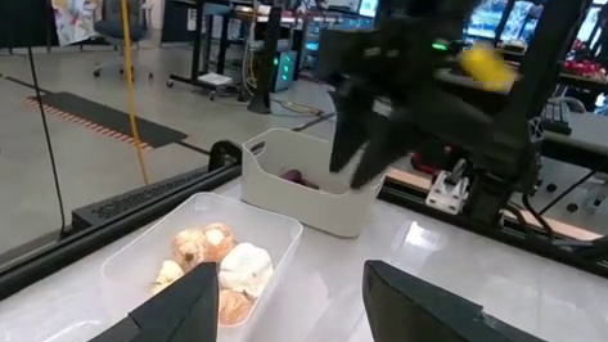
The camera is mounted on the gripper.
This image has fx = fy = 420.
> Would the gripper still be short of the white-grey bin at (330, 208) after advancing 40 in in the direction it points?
no
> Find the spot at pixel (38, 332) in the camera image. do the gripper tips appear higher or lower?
higher
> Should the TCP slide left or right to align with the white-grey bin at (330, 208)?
right
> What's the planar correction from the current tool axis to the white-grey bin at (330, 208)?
right 3.7 in, then down 5.0 in
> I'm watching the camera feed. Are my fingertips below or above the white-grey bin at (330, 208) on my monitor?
below
